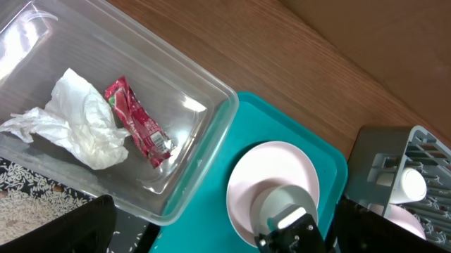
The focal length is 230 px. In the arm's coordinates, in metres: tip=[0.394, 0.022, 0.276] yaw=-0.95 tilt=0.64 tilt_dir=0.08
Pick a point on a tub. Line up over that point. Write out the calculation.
Tub: at (204, 105)
Spot straight below the gripper: (161, 162)
Offset right in the picture ~ 0.067 m
Offset up in the picture ~ 0.094 m
Picture right, in the arm's axes = (cos(yaw), sin(yaw)) = (cos(-0.95), sin(-0.95)) = (0.582, -0.813)
Picture up, in the arm's axes = (-sin(yaw), cos(yaw)) = (0.813, 0.582)
Move = offset right * picture right + offset up * picture up = 0.067 * (0.582, -0.813) + 0.094 * (0.813, 0.582) = (0.115, 0.000) m
Target = tip + move = (0.394, 0.022) + (0.115, 0.000) = (0.509, 0.022) m
Length of the move = sqrt(0.115**2 + 0.000**2) = 0.115 m
Already lined up (within 0.02 m)? 0.115 >= 0.02, so no
